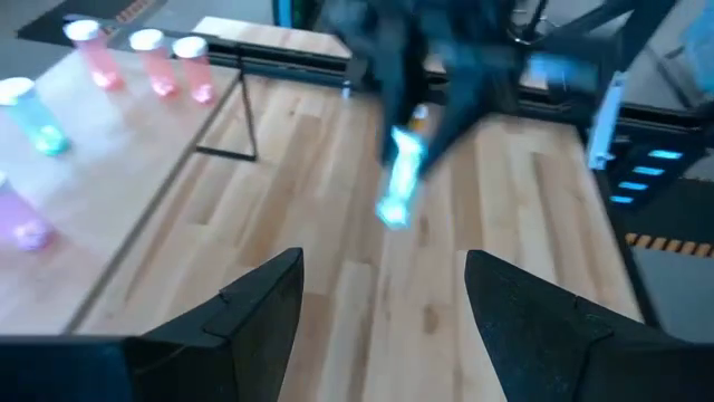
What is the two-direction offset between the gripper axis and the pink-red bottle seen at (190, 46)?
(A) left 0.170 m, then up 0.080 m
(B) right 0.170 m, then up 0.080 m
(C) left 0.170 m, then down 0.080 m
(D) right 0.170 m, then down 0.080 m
(A) left 0.170 m, then up 0.080 m
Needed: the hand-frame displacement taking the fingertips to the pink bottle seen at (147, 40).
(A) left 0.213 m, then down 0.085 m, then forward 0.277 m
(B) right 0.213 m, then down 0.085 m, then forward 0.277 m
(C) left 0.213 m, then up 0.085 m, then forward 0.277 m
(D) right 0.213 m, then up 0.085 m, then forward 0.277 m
(C) left 0.213 m, then up 0.085 m, then forward 0.277 m
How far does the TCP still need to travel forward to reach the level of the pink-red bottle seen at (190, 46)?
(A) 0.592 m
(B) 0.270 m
(B) 0.270 m
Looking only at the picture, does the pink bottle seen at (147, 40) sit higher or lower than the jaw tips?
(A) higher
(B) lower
(A) higher
